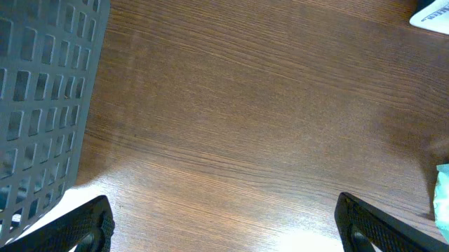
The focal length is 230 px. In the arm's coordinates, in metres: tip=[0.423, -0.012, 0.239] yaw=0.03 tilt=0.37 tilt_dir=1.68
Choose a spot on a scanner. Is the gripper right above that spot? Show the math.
Scanner: at (431, 14)
Where the gripper would land: (230, 134)
Gap right in the image ≈ 0.251 m
Gap up in the image ≈ 0.159 m
Image right, in the arm's axes = (cos(yaw), sin(yaw)) = (cos(0.03), sin(0.03)) = (1.000, 0.030)
Image up, in the arm's axes = (-sin(yaw), cos(yaw)) = (-0.030, 1.000)
Move = gap right × image right + gap up × image up = 0.251 × (1.000, 0.030) + 0.159 × (-0.030, 1.000) = (0.246, 0.167) m
New position = tip + move = (0.423, -0.012) + (0.246, 0.167) = (0.669, 0.155) m
Length of the move = √(0.246² + 0.167²) = 0.297 m
Lined up (within 0.02 m)? 0.297 ≥ 0.02, so no
